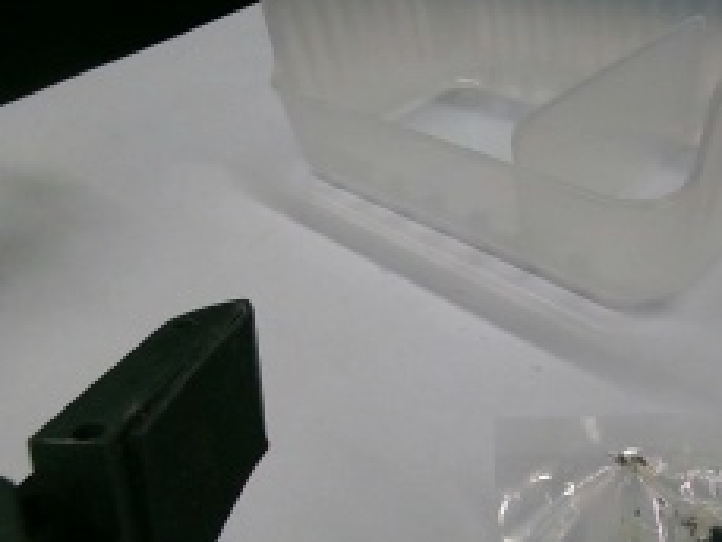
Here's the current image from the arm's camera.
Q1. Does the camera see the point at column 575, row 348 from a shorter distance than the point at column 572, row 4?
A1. Yes.

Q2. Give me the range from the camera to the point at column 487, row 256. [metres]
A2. 0.283 metres.

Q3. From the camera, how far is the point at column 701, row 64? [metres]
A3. 0.302 metres.

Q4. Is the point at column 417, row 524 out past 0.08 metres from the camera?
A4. Yes.

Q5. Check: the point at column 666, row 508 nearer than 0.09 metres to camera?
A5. No.

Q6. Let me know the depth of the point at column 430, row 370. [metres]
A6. 0.239 metres.

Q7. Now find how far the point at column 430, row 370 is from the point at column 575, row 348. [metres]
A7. 0.052 metres.

